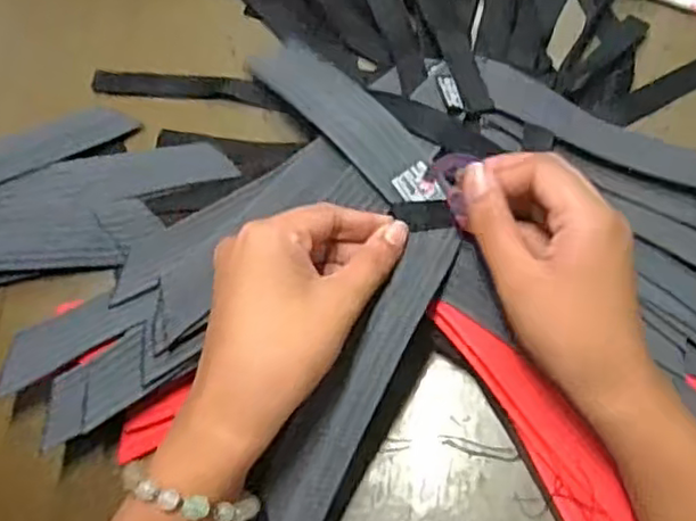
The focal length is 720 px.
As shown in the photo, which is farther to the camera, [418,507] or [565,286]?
[418,507]

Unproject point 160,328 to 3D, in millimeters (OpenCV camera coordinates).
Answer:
(-92, 34, 383)

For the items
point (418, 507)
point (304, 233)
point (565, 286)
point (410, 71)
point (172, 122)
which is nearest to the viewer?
point (565, 286)

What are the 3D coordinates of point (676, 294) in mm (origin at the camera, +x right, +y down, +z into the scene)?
(178, 18, 373)

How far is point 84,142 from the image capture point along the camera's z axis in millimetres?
469

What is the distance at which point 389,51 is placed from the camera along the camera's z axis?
0.423 meters

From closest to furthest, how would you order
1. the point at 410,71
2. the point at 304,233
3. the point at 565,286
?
the point at 565,286, the point at 304,233, the point at 410,71

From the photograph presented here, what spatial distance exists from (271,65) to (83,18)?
14.3 cm

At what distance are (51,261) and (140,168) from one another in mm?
72

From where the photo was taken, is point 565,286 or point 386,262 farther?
point 386,262

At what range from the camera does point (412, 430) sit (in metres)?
0.378

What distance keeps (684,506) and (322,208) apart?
204 mm

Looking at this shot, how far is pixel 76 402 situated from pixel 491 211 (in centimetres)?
22.5

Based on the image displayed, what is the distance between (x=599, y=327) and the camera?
0.294m

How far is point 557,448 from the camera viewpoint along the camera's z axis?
34.5 centimetres

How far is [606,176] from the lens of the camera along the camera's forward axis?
0.390 meters

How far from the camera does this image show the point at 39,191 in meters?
0.455

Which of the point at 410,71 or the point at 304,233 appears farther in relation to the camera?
the point at 410,71

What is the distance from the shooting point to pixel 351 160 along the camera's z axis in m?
0.383

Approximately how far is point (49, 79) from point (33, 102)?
0.020 m

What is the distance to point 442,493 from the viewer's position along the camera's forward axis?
368mm

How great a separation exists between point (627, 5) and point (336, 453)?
13.08 inches

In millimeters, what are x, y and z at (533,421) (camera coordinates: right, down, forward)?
(92, 80, 350)
